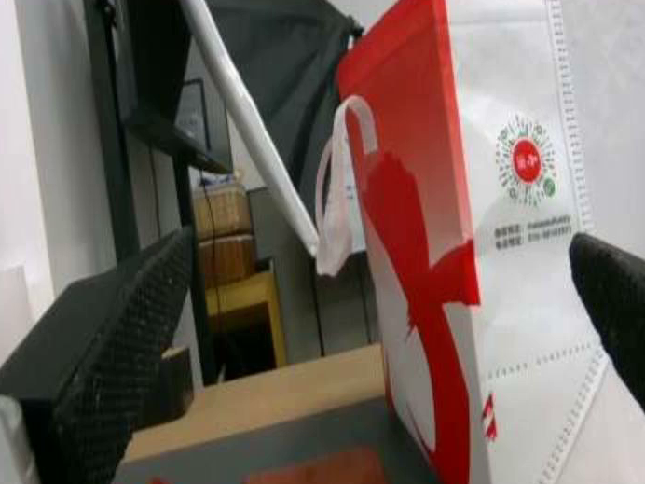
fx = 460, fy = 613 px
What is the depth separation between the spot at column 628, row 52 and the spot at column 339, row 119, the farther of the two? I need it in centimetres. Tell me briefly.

Around 7.2 cm, I think.

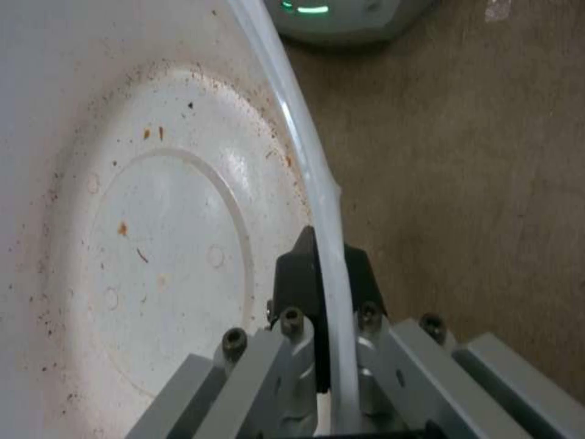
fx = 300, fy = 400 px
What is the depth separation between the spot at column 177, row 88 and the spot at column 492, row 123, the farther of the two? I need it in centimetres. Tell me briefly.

Around 44.5 cm, I think.

